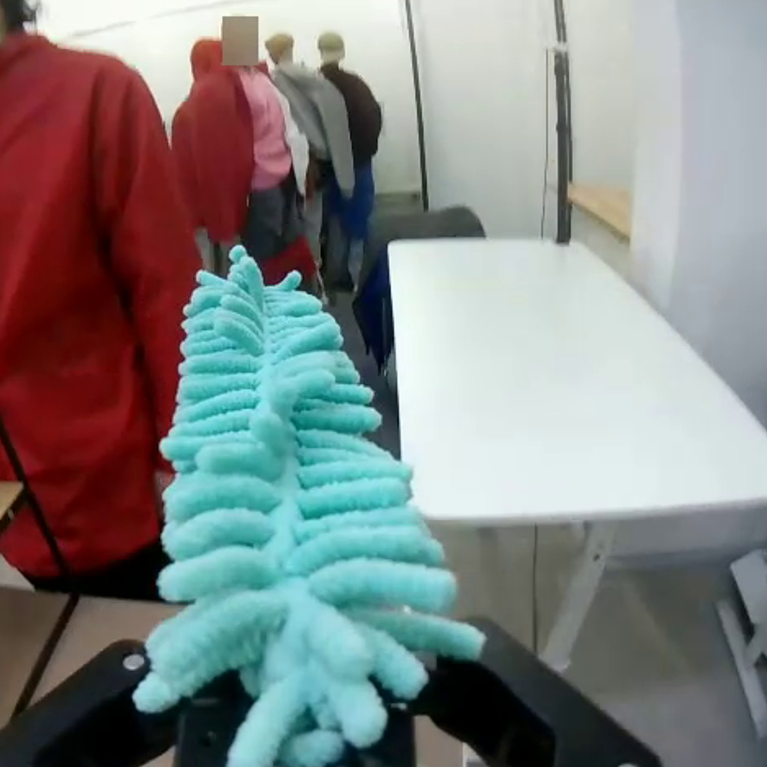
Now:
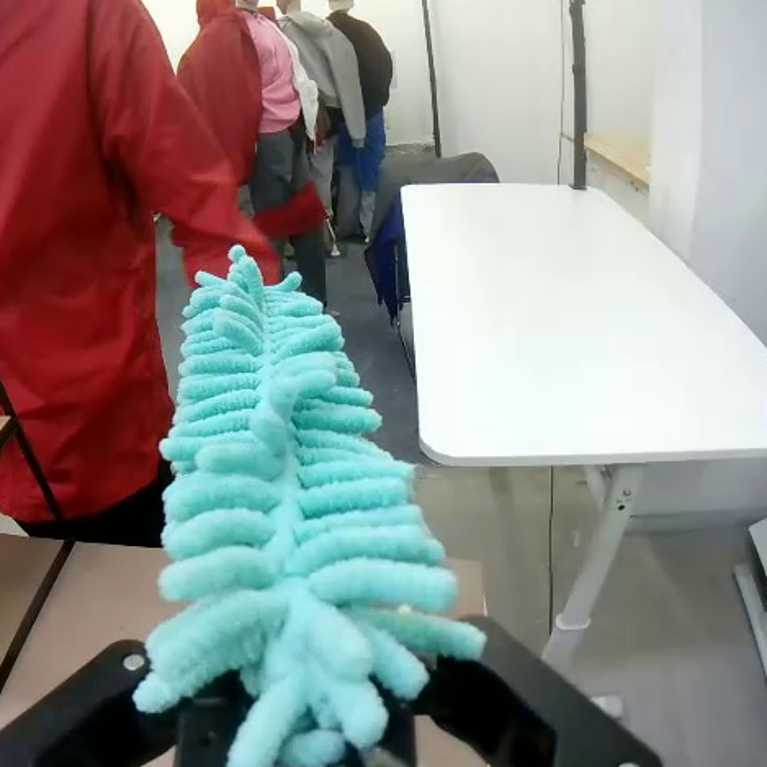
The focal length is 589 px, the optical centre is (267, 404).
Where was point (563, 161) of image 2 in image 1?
[547, 213]
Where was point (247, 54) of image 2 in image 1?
[240, 109]
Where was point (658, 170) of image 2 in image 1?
[638, 225]
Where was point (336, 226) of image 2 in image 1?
[325, 275]
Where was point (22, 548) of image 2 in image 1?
[29, 600]
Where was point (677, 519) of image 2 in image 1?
[660, 561]
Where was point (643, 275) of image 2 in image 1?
[620, 331]
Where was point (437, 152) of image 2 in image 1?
[424, 204]
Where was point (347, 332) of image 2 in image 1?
hidden
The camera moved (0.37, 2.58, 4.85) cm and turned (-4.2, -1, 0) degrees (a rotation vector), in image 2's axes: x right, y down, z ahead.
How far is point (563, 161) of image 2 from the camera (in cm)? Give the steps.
Same point in image 1: (547, 213)
Lens distortion: too large to triangulate
Depth by eye ≈ 267.7 cm
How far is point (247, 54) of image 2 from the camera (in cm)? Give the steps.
Same point in image 1: (240, 109)
Lens distortion: too large to triangulate
Depth by eye ≈ 200.5 cm
